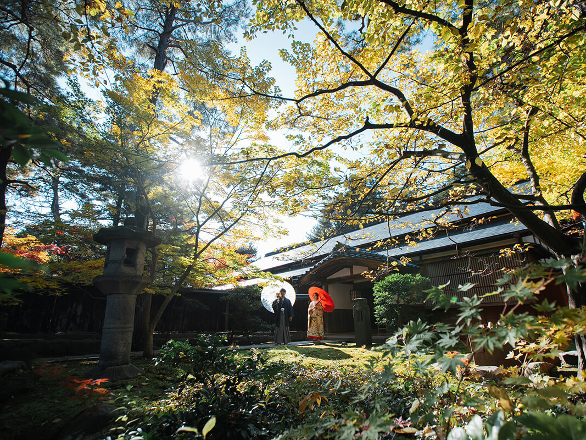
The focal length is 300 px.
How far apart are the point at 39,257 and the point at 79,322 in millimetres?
2599

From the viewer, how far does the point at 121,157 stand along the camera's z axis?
6.34 metres

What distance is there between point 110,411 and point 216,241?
5.16 meters

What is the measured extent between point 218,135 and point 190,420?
5.75 metres

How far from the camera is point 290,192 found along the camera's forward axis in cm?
629

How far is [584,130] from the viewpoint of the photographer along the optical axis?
191 inches

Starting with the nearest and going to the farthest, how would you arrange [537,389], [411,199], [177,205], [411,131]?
[537,389]
[411,199]
[411,131]
[177,205]

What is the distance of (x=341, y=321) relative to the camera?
14.7 metres

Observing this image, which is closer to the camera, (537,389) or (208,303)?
(537,389)

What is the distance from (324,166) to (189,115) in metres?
3.35

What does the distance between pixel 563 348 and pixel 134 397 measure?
4.75 m

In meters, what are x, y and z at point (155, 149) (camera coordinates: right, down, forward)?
(-3.02, -1.54, 6.65)

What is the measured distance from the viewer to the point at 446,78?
4.18 meters

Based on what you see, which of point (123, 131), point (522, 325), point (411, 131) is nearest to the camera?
point (522, 325)

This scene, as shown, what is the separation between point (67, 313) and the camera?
9.32m

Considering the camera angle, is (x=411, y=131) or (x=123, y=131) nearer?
(x=411, y=131)

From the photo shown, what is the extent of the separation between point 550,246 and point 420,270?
7.00m

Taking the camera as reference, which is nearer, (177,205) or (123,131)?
(123,131)

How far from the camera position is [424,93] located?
3.88m

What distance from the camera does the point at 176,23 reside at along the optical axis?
506 inches

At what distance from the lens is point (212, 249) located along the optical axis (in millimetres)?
7911

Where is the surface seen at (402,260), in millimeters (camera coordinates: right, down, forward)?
(2238, 832, 6046)

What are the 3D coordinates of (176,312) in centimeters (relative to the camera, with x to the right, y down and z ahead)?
(-436, 346, 1125)
